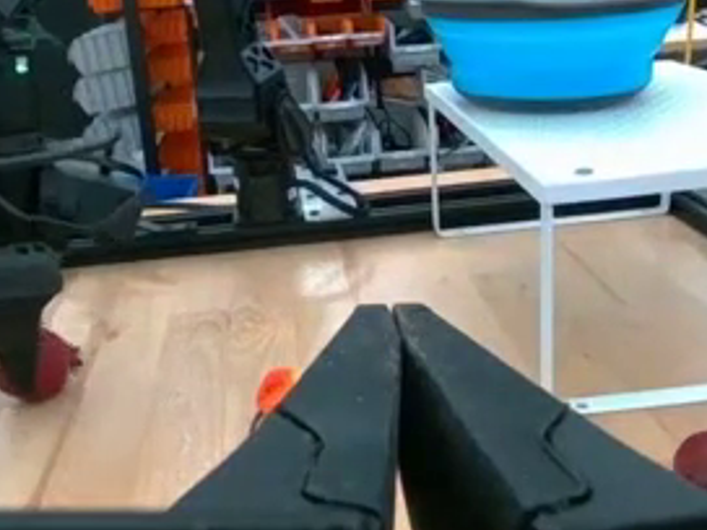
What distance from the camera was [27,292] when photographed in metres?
0.44

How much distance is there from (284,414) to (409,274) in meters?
0.61

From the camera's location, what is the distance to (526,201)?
77.9 cm

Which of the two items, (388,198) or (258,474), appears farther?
(388,198)

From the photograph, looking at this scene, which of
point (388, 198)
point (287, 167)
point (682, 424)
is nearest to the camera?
point (682, 424)

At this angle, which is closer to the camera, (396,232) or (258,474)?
(258,474)

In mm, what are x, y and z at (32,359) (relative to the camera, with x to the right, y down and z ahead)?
(-194, 57, 502)

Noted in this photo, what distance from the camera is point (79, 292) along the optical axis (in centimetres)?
69.1

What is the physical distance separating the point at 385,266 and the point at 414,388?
0.62 metres

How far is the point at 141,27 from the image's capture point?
8.386 ft

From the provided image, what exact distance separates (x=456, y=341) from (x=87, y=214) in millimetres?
440

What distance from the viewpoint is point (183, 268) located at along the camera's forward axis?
2.385 feet

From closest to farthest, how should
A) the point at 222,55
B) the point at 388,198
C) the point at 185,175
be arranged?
1. the point at 222,55
2. the point at 388,198
3. the point at 185,175

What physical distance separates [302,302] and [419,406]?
563mm

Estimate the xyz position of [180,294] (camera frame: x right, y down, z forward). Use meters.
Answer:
(-0.139, 0.023, 0.672)

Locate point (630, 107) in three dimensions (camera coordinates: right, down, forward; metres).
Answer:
(0.185, -0.106, 0.568)

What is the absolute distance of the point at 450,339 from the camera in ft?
0.31

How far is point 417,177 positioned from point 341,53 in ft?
4.83

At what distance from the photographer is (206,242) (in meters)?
0.76

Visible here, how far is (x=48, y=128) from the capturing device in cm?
48.3

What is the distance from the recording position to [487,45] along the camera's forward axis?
553mm

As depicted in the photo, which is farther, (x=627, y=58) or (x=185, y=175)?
(x=185, y=175)

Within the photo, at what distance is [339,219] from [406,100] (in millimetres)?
1619
